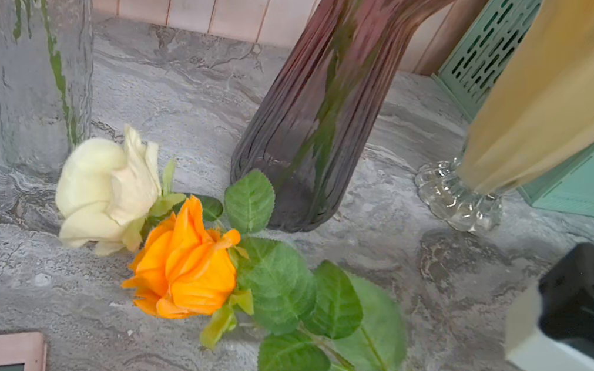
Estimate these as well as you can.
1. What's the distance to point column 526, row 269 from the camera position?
Point column 526, row 269 sits about 44.4 cm away.
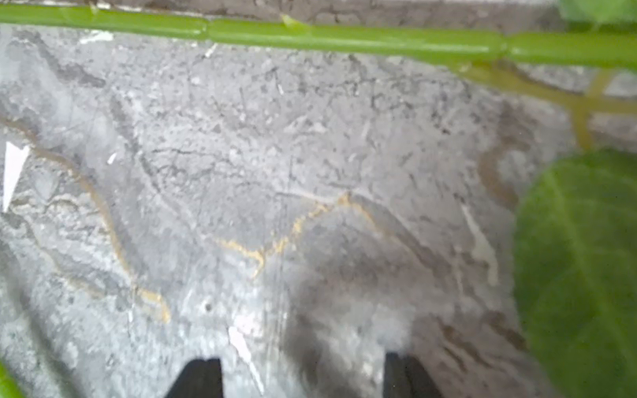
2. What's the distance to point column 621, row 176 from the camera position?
Point column 621, row 176 sits about 8.0 cm away.
